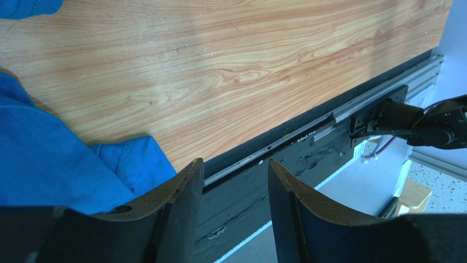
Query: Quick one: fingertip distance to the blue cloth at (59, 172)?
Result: 0.117 m
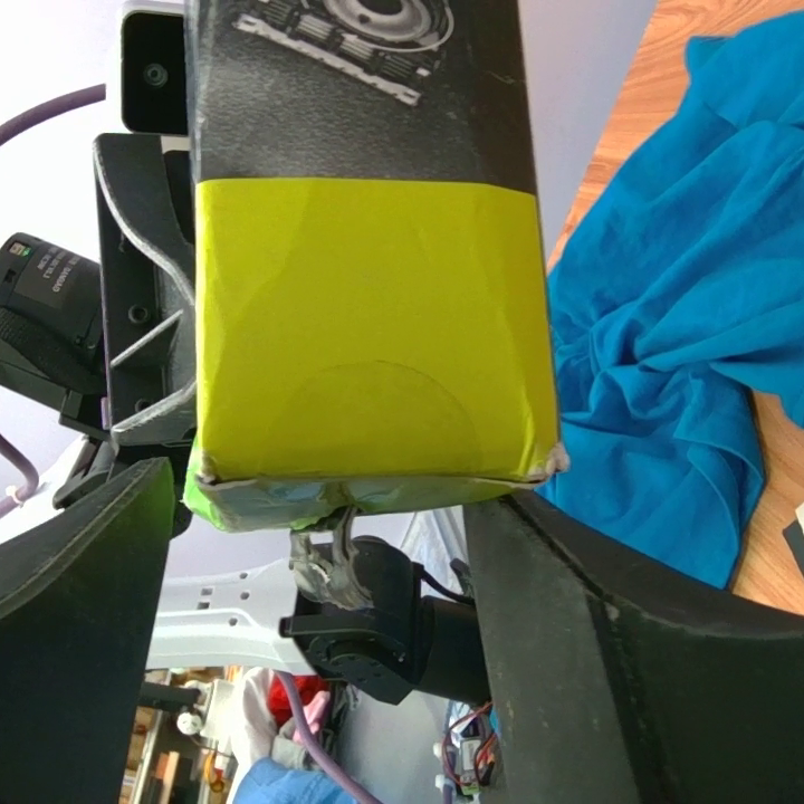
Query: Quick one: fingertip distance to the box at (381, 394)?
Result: 0.053 m
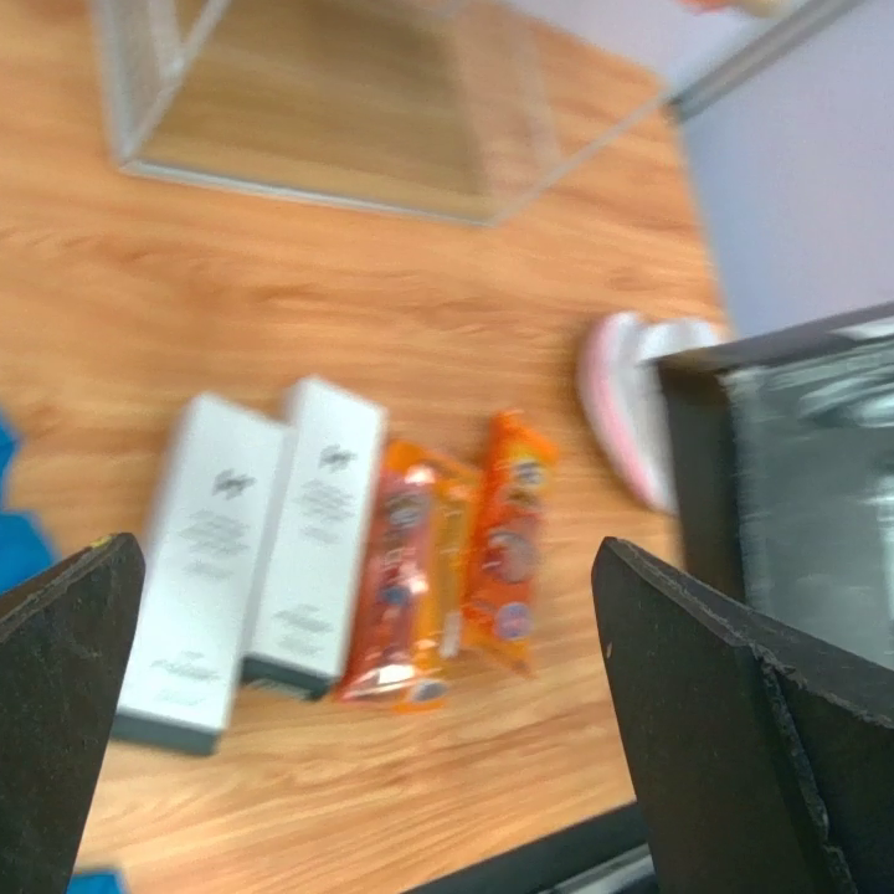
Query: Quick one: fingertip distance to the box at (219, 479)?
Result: 0.278 m
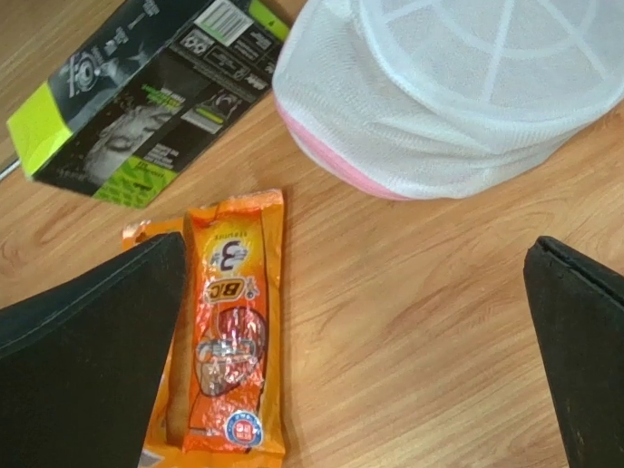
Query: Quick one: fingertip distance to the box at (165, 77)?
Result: 0.250 m
